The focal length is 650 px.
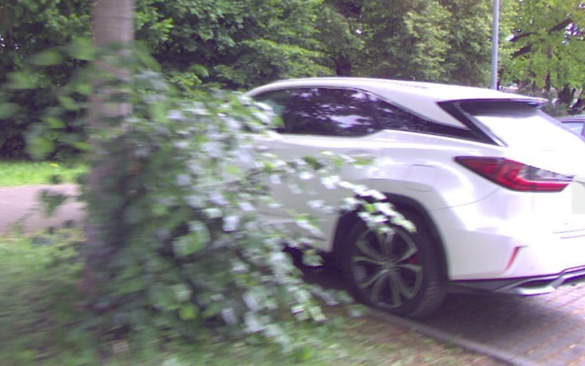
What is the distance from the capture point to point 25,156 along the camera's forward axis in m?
15.2

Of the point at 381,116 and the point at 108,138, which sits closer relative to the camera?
the point at 108,138

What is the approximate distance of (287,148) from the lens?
547 centimetres

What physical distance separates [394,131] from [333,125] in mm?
579

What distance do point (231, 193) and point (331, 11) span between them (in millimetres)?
15000

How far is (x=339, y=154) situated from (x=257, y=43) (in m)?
10.6

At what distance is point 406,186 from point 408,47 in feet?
51.6

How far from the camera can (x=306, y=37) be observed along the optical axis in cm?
1623

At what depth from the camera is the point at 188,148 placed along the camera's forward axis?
3678mm

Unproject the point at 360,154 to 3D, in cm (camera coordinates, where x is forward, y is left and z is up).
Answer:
(476, -46, 20)

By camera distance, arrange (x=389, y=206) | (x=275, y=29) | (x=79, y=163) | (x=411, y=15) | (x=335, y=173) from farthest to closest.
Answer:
1. (x=411, y=15)
2. (x=275, y=29)
3. (x=389, y=206)
4. (x=335, y=173)
5. (x=79, y=163)

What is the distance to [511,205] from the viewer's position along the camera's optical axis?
4.41 m

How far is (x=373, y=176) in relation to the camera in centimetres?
486

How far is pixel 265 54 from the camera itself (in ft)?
48.9

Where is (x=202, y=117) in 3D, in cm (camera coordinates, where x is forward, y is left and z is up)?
(348, 48, 33)

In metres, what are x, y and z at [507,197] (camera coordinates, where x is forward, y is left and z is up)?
(4.41, -1.31, -0.08)

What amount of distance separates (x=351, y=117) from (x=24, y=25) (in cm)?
1360

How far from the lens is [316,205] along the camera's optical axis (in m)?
5.28

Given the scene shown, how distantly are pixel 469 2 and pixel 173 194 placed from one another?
16.9 meters

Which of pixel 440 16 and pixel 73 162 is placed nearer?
pixel 73 162

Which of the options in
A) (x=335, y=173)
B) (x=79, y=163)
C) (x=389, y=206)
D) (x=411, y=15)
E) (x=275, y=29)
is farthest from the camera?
(x=411, y=15)

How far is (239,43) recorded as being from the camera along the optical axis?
15873 mm
